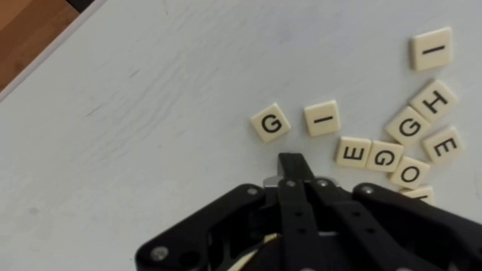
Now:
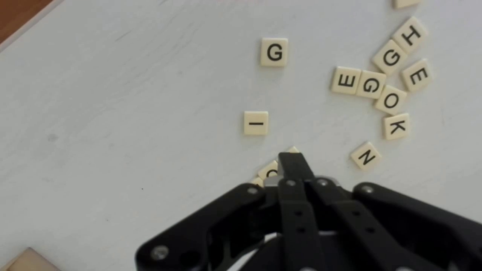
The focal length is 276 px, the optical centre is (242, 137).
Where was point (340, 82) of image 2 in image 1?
[346, 156]
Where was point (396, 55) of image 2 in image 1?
[415, 124]
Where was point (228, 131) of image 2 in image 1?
hidden
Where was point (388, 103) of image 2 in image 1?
[406, 177]
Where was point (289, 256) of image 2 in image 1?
on the gripper
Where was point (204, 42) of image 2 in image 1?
[184, 115]
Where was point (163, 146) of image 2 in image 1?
[149, 219]
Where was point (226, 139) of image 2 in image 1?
hidden
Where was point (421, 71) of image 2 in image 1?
[449, 142]
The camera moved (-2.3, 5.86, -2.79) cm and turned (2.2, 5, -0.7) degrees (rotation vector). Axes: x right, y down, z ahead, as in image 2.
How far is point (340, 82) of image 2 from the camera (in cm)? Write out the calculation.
In image 1: (346, 156)
Lens distortion: small
Corrected for the turn = (346, 156) rotated by (-2.2, -5, 0.7) degrees = (319, 167)
Shift in y = 167 − 82 = 85 px
Pixels from centre = 167 − 137 = 30 px
Depth = (focal length × move down − pixels from centre × move ahead) / shift = (276 × 5.86 − 30 × (-2.79)) / 85 = (1617.36 − (-83.7)) / 85 = 1701.06 / 85 = 20.0 cm
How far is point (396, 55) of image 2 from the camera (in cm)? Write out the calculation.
In image 1: (415, 124)
Lens distortion: small
Corrected for the turn = (415, 124) rotated by (-2.2, -5, 0.7) degrees = (383, 137)
Shift in y = 137 − 55 = 82 px
Pixels from centre = 137 − 137 = 0 px
Depth = (focal length × move down − pixels from centre × move ahead) / shift = (276 × 5.86 − 0 × (-2.79)) / 82 = (1617.36 − 0) / 82 = 1617.36 / 82 = 19.7 cm
